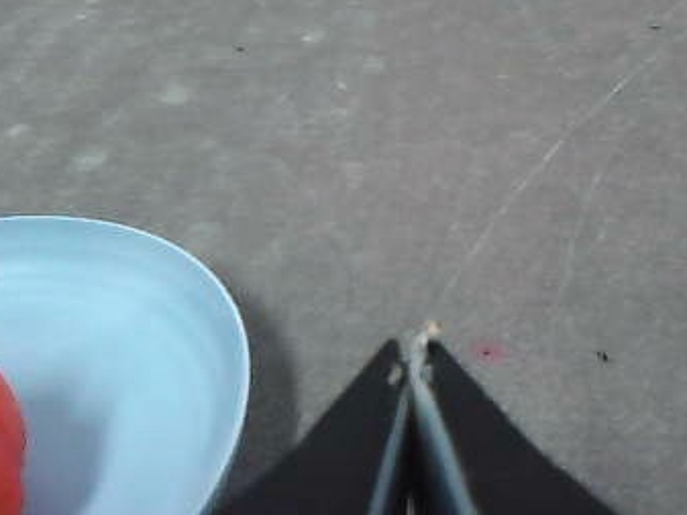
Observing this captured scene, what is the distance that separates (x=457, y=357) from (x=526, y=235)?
2.69 inches

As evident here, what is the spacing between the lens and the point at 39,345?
32.4cm

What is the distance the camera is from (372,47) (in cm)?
48.4

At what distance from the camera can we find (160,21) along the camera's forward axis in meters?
0.54

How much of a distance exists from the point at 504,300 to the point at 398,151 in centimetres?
10.7

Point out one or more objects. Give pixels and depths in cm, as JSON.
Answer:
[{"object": "blue plate", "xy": [151, 312], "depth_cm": 32.2}]

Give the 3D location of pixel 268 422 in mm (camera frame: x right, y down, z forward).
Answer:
(-23, 50, 288)

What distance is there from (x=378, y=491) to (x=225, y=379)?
0.645ft

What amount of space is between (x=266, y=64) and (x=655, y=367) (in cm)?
27.8

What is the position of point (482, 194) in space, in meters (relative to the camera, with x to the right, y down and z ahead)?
(0.056, -0.025, 0.367)

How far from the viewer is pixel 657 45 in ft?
1.48

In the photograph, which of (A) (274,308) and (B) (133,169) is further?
(B) (133,169)

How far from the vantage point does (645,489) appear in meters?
0.25

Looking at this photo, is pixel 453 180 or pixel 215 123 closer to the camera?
pixel 453 180

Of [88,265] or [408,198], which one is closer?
[88,265]

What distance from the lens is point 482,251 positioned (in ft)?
1.11

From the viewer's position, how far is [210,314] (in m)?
0.30

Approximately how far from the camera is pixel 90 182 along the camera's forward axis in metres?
0.41
